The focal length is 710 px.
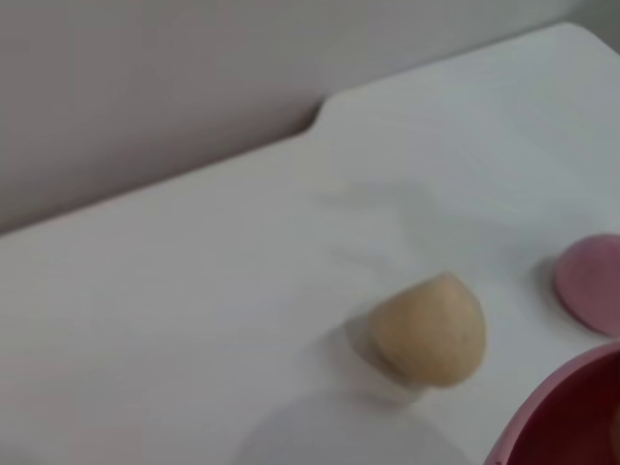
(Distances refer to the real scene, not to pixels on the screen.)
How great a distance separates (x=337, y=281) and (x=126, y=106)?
0.148 m

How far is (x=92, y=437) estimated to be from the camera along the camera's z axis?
11.62 inches

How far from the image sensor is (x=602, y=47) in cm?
74.1

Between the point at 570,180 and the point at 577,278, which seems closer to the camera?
the point at 577,278

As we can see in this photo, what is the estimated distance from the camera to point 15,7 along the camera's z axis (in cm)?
27.9

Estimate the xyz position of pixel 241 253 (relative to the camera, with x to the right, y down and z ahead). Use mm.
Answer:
(-38, 11, 389)

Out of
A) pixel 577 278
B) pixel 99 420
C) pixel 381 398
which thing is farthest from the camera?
pixel 577 278

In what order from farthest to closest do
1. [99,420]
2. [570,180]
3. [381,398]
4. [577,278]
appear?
[570,180], [577,278], [381,398], [99,420]

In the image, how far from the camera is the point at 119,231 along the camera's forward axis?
369 mm

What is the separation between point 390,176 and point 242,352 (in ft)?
0.607

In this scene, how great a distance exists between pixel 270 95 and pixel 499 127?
0.207 m

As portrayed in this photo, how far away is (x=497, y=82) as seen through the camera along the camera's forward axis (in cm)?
61.6

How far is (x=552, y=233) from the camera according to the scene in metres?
0.505

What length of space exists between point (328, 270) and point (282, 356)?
0.067m

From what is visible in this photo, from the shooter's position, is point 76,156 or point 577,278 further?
point 577,278

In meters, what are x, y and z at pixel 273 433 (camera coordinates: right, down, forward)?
(-0.017, 0.092, 0.327)

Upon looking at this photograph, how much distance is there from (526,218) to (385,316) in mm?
193

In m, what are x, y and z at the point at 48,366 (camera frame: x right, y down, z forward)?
(-0.113, 0.058, 0.308)

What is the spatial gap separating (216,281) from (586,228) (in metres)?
0.290

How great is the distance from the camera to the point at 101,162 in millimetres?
388

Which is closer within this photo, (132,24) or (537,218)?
(132,24)

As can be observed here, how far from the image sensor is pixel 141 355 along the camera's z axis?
1.075 ft

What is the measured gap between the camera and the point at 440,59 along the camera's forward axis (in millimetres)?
604
